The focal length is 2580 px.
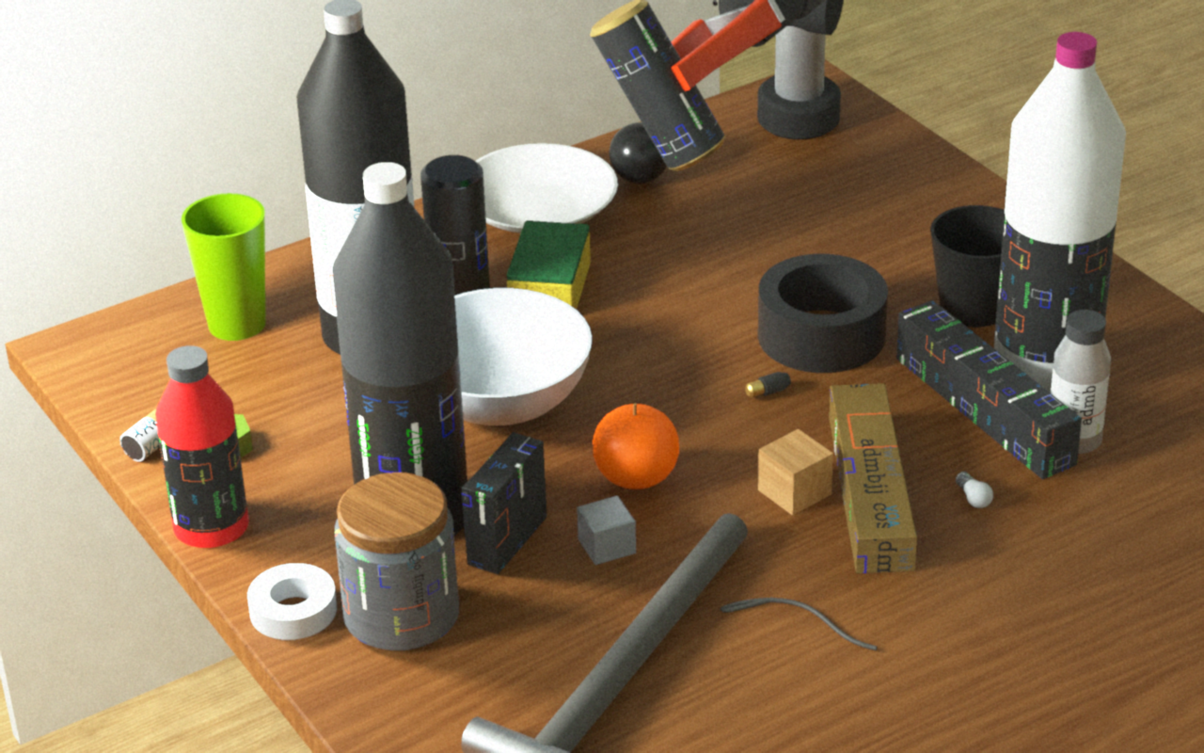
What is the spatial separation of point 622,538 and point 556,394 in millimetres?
162

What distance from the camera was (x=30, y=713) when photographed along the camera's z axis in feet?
8.900

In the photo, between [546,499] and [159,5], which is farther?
[159,5]

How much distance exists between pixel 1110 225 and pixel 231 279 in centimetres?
72.6

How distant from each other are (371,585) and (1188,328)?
0.774 m

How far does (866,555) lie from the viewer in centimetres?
194.0

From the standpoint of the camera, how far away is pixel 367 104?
6.740ft

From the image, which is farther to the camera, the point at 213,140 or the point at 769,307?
the point at 213,140

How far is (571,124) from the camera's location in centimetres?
272.1

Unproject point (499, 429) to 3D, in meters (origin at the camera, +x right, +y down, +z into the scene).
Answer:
(-0.083, 0.043, 2.107)

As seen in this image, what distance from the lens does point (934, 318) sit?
2135 mm

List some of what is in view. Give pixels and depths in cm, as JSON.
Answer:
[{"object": "cup", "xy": [969, 262], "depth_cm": 215.6}, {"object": "bowl", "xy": [517, 354], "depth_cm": 217.1}]

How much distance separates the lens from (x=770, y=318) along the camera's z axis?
84.88 inches

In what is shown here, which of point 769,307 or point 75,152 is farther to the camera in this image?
point 75,152

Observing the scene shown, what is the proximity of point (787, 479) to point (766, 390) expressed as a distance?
15.0 centimetres

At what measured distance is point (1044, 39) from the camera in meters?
3.909

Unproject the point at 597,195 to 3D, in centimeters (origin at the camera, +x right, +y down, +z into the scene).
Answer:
(-0.4, -16.6, 237.2)

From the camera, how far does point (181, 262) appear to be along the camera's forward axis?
2.531 metres
